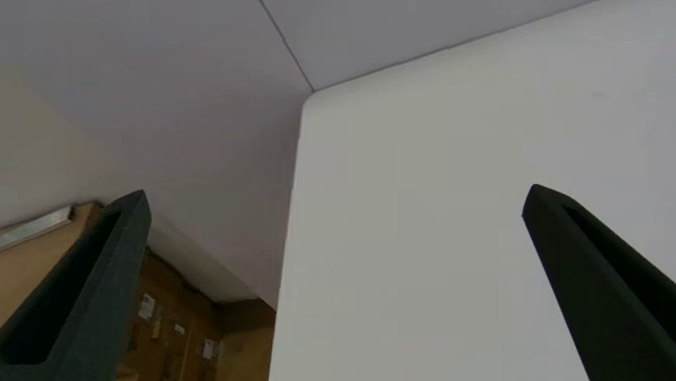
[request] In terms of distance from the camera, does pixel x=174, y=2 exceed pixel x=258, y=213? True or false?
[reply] false
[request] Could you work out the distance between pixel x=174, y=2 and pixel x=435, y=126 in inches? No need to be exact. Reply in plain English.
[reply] It comes to 15 inches.
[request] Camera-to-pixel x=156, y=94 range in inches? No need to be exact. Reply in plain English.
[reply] The camera is 31 inches from pixel x=156, y=94.
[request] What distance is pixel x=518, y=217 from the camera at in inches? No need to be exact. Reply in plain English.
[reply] About 20 inches.
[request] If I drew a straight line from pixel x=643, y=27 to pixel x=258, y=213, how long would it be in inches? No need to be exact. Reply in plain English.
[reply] ~28 inches
